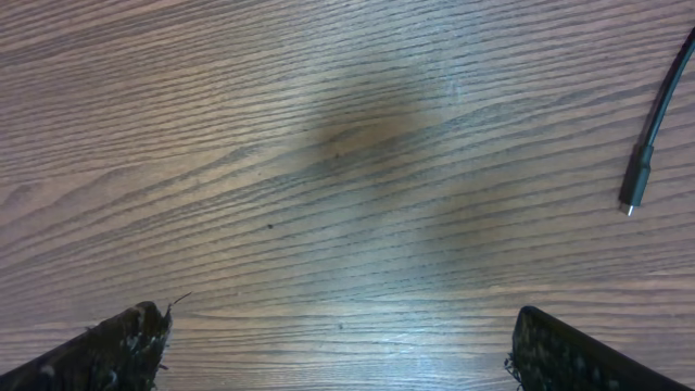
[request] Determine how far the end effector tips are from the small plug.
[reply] 20.5 centimeters
